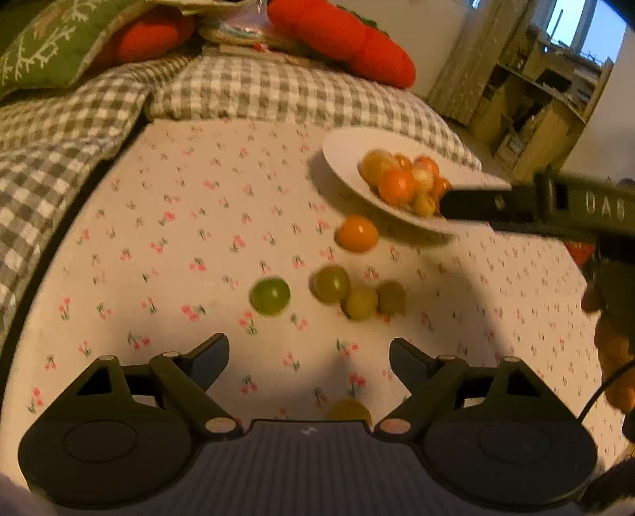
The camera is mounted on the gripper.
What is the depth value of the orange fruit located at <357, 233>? about 258 mm
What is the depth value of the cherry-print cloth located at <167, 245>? about 231 mm
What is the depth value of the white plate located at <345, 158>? about 327 mm
